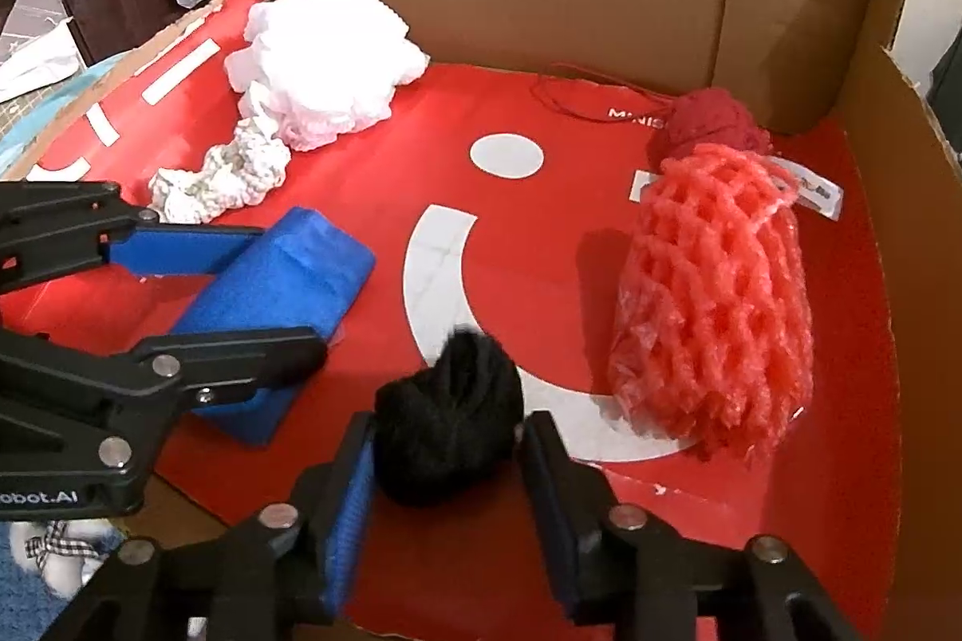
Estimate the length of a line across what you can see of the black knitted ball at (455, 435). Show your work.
True size ~ 2.9 cm
Edge pixels: (410, 376), (486, 476)
Size in pixels = sqrt((486 - 410)**2 + (476 - 376)**2) = 126 px
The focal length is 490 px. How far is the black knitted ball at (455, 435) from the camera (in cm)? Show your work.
Depth = focal length * true size / size in pixels = 490 * 2.9 / 126 = 11.3 cm
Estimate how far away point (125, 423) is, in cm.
8.5
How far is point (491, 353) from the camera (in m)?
0.113
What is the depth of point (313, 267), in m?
0.153
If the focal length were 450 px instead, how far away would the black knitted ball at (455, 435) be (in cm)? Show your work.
Depth = focal length * true size / size in pixels = 450 * 2.9 / 126 = 10.4 cm
